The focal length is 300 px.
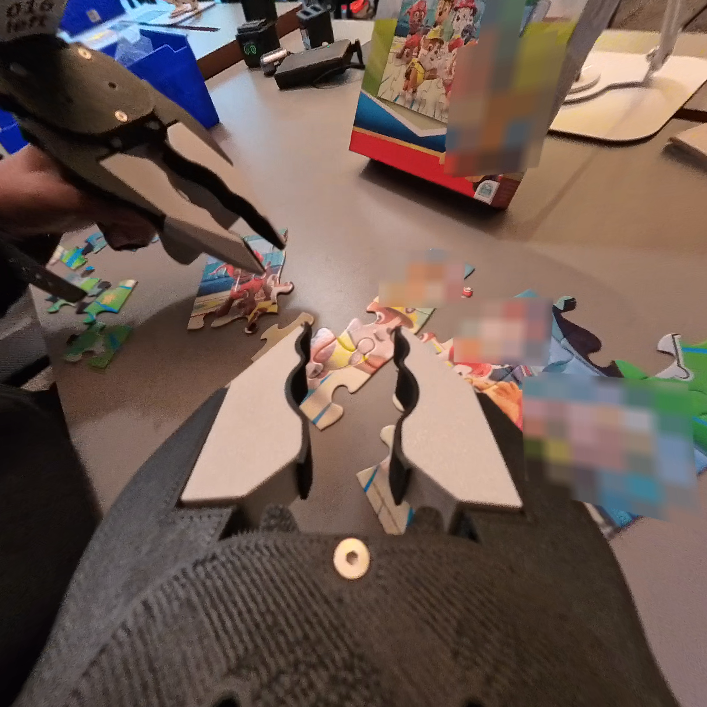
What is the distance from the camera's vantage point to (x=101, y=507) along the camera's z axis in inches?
8.02

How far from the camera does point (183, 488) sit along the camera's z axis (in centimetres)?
6.5

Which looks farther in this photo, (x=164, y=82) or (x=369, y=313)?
(x=164, y=82)

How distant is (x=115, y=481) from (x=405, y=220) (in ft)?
1.049

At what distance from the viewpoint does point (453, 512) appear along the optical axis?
6.4 centimetres

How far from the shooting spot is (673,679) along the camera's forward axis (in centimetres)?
11.7

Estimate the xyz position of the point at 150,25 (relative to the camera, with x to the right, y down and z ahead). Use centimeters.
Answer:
(-66.0, -106.5, 96.5)

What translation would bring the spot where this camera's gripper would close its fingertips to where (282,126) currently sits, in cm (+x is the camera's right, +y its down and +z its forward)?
(-10.6, -32.6, 29.2)

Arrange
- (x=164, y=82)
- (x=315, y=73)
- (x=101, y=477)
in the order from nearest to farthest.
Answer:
(x=101, y=477) → (x=164, y=82) → (x=315, y=73)

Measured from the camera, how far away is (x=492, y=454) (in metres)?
0.072

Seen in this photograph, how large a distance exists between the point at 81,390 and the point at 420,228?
33.8 centimetres

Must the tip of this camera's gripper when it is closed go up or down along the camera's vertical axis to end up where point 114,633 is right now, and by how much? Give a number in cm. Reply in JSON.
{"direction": "down", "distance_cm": 5.4}

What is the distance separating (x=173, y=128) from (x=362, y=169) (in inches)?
8.11

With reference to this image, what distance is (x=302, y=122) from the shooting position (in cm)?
43.8

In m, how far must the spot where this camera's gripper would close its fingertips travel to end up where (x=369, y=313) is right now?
0.089

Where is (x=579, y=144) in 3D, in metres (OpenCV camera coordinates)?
(0.219, -0.203, 0.287)

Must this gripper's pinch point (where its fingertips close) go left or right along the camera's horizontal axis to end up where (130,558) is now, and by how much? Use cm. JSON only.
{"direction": "left", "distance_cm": 4.0}

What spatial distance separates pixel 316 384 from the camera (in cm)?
21.6

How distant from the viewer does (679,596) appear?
12.7cm

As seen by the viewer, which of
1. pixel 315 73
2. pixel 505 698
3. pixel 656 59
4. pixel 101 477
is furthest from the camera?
pixel 315 73

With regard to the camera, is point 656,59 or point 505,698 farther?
point 656,59

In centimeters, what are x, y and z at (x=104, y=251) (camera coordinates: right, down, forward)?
(-31.2, -12.8, 37.1)

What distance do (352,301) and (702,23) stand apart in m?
2.935

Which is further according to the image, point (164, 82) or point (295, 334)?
point (164, 82)

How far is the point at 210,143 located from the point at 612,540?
335mm

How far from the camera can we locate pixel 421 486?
0.069 m

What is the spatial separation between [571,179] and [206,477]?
35.6 cm
